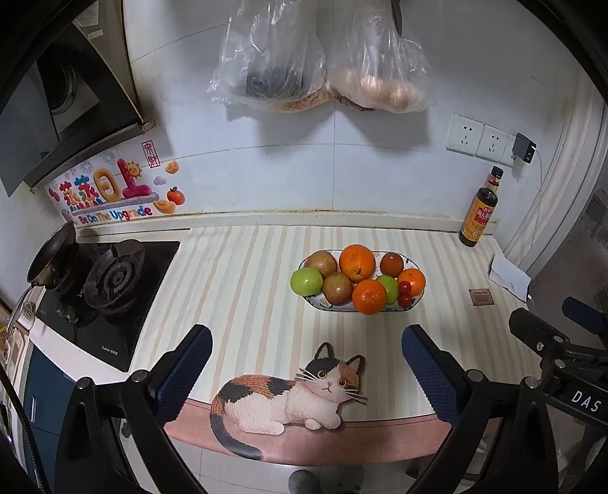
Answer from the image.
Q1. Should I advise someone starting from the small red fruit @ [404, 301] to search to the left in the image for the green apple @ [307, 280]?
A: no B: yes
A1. B

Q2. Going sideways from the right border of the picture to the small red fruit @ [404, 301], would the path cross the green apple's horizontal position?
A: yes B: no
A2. B

